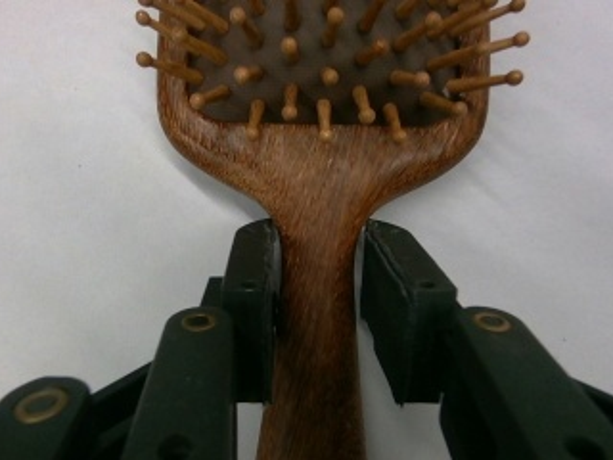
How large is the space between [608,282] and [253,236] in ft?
0.315

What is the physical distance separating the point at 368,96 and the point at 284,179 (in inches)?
0.98

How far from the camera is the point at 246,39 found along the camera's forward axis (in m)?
0.087

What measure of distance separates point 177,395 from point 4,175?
9.7cm

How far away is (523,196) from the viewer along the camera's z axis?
11.7cm

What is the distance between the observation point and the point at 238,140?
9.0cm

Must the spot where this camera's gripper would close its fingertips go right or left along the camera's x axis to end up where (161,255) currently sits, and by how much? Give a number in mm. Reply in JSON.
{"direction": "left", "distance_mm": 41}

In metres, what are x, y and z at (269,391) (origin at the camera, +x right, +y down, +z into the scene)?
(-0.007, 0.029, 0.074)

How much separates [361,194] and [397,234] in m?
0.011

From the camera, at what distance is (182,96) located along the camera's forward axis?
0.090 m

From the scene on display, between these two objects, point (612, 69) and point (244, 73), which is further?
point (612, 69)

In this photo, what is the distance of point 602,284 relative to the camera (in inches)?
4.51

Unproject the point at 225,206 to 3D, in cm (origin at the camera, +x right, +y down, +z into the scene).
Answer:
(-2.2, -0.7, 11.3)

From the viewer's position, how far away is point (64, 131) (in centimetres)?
11.3

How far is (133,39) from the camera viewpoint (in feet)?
0.384

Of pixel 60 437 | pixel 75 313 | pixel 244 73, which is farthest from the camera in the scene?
pixel 75 313

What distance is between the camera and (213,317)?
0.068 m

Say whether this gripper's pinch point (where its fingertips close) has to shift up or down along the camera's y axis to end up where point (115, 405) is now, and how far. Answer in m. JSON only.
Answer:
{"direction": "down", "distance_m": 0.020}

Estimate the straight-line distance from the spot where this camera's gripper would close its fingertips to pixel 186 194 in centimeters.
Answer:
3.9

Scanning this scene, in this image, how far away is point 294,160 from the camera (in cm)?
8.9

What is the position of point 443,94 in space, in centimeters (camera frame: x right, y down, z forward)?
(2.9, -2.9, 9.0)

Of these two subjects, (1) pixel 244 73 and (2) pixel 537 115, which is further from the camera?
(2) pixel 537 115

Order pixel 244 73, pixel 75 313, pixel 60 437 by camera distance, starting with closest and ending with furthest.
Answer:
pixel 60 437 → pixel 244 73 → pixel 75 313

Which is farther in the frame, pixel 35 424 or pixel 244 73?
pixel 244 73

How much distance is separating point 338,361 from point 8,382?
88 millimetres

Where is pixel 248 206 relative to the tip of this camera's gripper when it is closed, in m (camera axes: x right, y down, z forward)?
(-0.018, -0.013, 0.001)

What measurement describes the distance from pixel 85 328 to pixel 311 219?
0.069m
